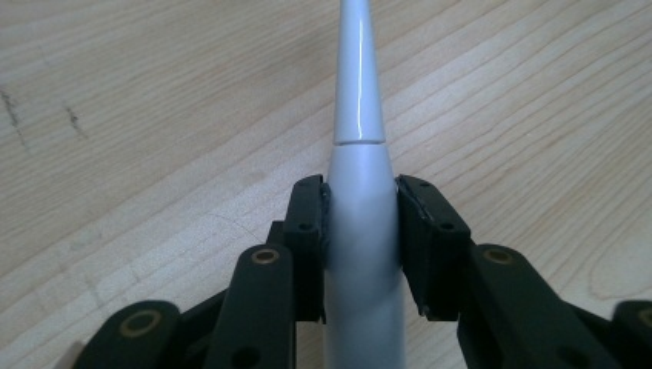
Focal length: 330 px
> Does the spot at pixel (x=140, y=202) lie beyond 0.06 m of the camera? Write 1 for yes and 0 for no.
1
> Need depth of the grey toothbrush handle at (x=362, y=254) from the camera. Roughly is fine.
0.09 m
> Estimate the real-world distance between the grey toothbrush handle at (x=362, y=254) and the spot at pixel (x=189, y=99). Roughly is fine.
0.10 m
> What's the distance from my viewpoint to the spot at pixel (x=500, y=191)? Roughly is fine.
0.14 m
